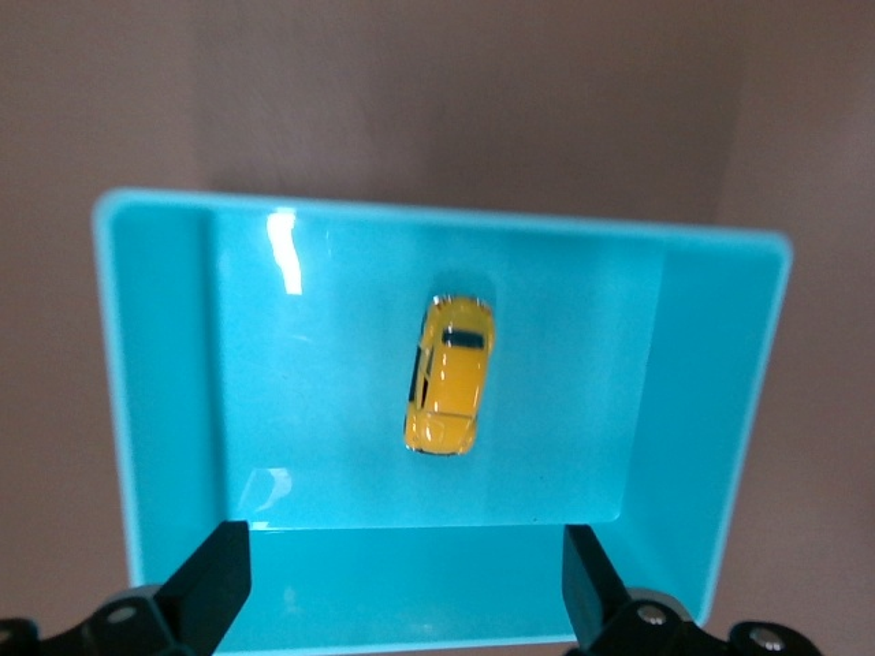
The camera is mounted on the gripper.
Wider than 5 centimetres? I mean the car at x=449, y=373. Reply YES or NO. NO
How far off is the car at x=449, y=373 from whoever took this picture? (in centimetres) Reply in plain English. The camera sees the car at x=449, y=373 at a depth of 27.9 centimetres.
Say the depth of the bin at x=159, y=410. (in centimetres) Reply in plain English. The range from the camera to the bin at x=159, y=410 is 24.4 centimetres.
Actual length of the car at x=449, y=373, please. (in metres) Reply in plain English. Along its longest axis, the car at x=449, y=373 measures 0.090 metres.
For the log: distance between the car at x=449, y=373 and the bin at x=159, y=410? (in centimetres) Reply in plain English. The car at x=449, y=373 and the bin at x=159, y=410 are 14.0 centimetres apart.
